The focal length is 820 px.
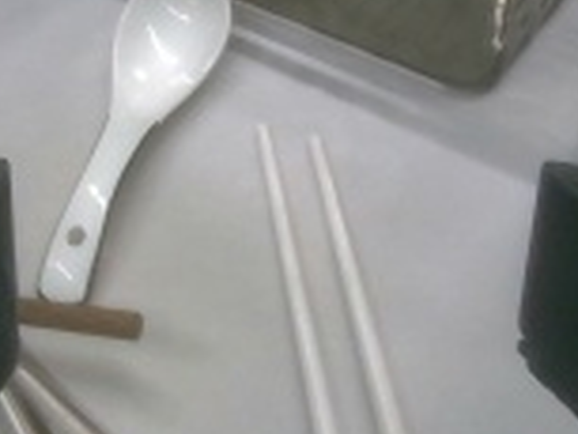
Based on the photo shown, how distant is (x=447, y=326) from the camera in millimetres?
231

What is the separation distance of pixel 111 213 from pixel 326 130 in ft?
0.251

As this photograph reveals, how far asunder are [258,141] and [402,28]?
0.061 m

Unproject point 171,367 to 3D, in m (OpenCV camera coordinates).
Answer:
(-0.033, 0.041, 0.227)

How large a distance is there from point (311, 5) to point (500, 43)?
0.222 ft

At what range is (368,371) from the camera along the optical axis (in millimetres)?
223

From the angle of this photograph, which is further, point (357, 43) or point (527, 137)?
point (357, 43)

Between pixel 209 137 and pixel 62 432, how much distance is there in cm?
11.0

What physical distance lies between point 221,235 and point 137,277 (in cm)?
2.8

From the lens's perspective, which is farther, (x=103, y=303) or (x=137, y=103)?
(x=137, y=103)

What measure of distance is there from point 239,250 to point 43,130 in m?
0.091

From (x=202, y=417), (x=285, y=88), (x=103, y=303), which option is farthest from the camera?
(x=285, y=88)

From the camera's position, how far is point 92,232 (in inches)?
9.53

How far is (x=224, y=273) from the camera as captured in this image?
0.244m

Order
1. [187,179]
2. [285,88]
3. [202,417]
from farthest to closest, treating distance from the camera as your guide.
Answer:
[285,88] → [187,179] → [202,417]

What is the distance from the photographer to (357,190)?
26.0cm

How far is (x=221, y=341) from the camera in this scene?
0.232m

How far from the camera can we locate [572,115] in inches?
10.80

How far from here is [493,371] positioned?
223mm

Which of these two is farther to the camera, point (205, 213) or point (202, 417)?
point (205, 213)

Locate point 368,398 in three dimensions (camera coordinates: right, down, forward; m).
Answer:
(0.020, 0.046, 0.220)

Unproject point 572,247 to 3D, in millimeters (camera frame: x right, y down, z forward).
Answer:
(31, 3, 95)

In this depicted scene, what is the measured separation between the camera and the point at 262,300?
23.9 cm
